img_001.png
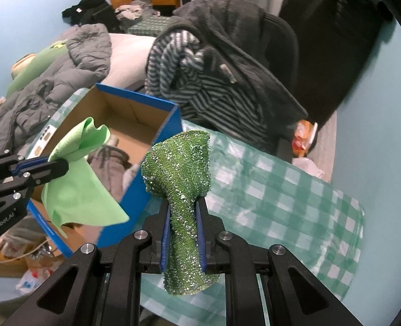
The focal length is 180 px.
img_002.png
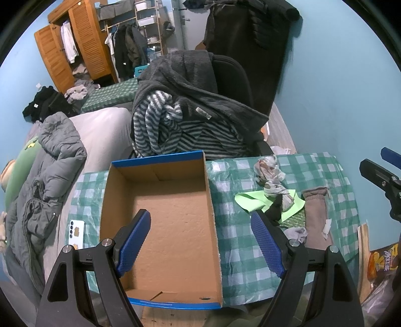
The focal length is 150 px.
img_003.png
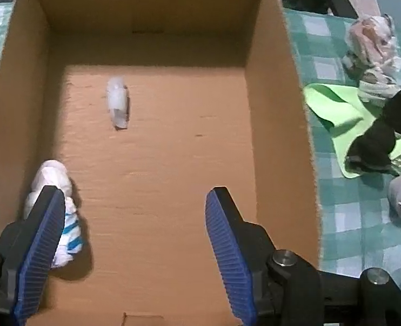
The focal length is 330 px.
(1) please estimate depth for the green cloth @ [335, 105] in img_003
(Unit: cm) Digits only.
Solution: 36.7
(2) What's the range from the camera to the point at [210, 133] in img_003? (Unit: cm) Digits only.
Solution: 33.7
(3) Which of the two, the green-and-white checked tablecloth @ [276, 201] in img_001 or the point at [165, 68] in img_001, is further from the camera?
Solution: point at [165, 68] in img_001
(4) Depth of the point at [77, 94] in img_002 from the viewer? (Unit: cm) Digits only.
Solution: 129.8
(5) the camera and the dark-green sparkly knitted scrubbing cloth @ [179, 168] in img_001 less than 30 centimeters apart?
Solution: yes
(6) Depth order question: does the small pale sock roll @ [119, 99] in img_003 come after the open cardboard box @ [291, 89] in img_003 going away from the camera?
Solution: yes
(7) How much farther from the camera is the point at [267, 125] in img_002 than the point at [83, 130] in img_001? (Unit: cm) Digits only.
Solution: 77.6
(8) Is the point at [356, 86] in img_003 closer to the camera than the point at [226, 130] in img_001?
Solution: yes
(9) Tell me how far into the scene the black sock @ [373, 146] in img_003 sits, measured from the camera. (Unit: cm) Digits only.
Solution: 32.6
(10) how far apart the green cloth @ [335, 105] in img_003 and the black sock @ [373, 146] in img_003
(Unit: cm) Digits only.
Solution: 7.1
